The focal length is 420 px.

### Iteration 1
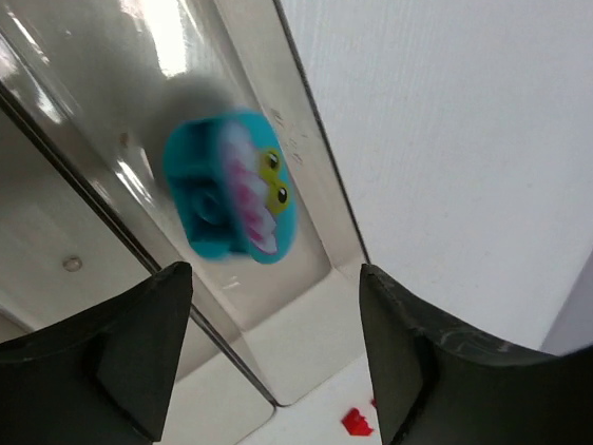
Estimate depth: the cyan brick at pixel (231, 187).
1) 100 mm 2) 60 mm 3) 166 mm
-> 3
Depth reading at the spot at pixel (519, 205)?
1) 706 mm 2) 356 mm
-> 2
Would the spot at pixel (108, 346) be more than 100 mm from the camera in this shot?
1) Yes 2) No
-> 2
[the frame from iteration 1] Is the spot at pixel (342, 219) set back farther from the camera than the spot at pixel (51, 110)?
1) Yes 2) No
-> 1

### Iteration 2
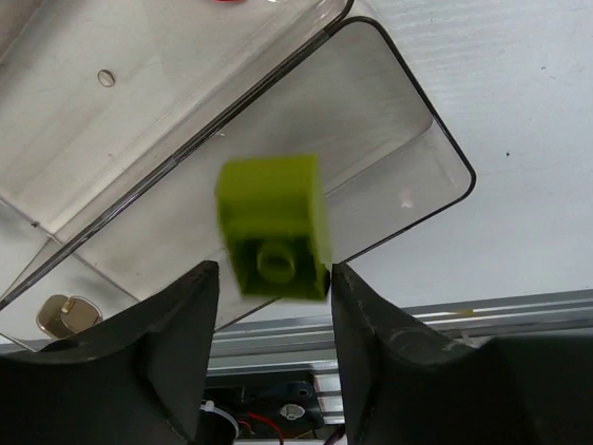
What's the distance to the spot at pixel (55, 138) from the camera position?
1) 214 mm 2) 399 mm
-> 1
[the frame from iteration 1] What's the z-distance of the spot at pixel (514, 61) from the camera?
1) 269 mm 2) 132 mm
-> 1
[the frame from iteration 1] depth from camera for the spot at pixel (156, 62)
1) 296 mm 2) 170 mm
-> 2
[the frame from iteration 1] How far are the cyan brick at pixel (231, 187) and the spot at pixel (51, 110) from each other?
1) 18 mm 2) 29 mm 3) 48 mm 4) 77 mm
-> 4
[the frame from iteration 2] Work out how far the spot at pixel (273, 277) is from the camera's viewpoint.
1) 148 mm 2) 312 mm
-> 1
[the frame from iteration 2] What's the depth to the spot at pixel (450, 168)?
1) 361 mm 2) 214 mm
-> 2
